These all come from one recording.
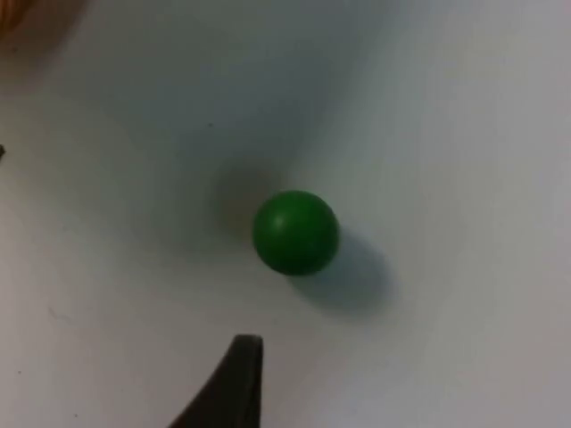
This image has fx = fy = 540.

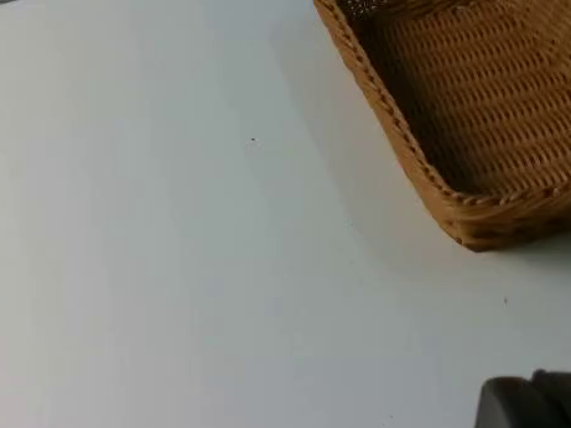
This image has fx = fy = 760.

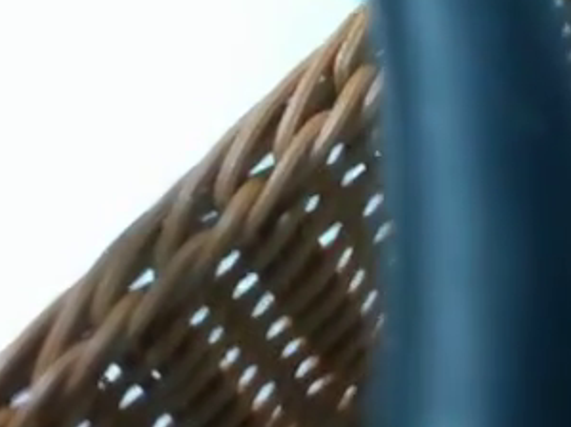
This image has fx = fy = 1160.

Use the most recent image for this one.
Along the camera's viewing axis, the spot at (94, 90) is 13 inches out.
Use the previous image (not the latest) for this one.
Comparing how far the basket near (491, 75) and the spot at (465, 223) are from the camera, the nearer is the spot at (465, 223).
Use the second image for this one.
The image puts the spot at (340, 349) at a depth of 18 inches.
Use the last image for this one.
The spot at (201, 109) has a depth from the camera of 12 inches.
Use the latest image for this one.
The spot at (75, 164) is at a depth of 12 inches.
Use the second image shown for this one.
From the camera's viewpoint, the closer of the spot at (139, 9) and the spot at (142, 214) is the spot at (142, 214).
